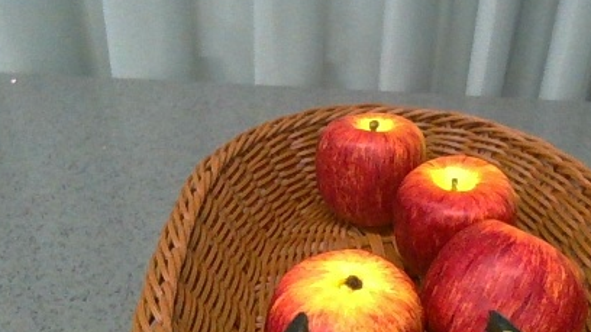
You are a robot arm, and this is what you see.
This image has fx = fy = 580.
how far left or right do the fingers have to go to be in line with the basket at pixel (183, 263)
Answer in centimeters.
Answer: 7.7 centimetres to the left.
The basket at pixel (183, 263) — how far ahead of the fingertips along the approach axis, in centimeters?
Answer: 13.0 centimetres.
